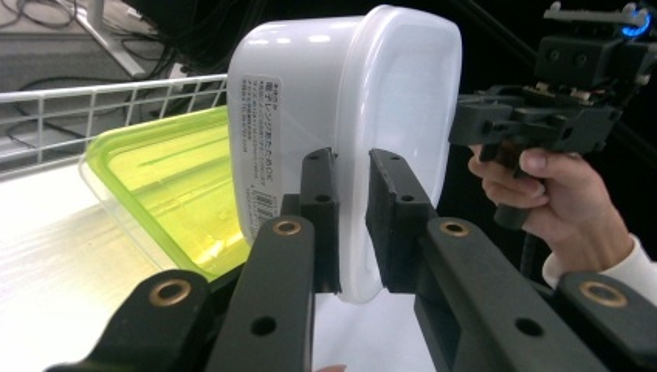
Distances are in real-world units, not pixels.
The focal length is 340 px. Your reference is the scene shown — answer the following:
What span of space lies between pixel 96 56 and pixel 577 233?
1.827 meters

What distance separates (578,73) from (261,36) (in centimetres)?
21.2

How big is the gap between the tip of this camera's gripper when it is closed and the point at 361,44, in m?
0.049

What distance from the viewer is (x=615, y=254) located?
0.891 ft

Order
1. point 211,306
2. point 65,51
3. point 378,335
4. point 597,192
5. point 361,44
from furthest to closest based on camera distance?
point 65,51
point 378,335
point 597,192
point 361,44
point 211,306

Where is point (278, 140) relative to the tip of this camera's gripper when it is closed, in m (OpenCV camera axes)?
(-0.028, -0.016, 0.047)

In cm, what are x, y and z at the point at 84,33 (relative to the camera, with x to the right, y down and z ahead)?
(-111.6, -70.0, 152.4)

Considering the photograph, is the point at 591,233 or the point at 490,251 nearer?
the point at 490,251

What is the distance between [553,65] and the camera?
239 mm

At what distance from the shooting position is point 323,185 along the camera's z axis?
0.093 metres

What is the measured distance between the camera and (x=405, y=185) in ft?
0.293

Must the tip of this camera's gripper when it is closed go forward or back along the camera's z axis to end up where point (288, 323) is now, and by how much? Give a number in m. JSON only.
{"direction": "back", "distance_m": 0.056}

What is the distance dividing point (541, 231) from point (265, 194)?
0.774 ft

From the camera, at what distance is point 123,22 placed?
1626 millimetres

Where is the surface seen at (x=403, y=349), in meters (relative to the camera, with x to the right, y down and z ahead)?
(0.113, 0.246, 0.505)

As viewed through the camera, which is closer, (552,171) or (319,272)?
(319,272)

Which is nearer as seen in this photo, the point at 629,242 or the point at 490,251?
the point at 490,251

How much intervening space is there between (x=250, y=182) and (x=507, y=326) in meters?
0.138

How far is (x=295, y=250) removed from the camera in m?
0.069

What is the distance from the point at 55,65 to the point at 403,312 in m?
1.570

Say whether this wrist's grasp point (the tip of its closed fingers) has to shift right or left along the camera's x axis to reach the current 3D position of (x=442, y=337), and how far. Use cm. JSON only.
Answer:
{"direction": "right", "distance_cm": 2.0}

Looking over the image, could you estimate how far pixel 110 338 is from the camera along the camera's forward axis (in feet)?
0.166

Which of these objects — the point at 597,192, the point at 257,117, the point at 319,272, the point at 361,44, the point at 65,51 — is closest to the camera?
the point at 319,272

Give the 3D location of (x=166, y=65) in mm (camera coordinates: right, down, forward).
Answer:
(-826, -614, 1704)

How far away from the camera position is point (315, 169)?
10.3 centimetres

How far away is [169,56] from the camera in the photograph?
5.816 ft

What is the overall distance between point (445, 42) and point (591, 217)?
0.190m
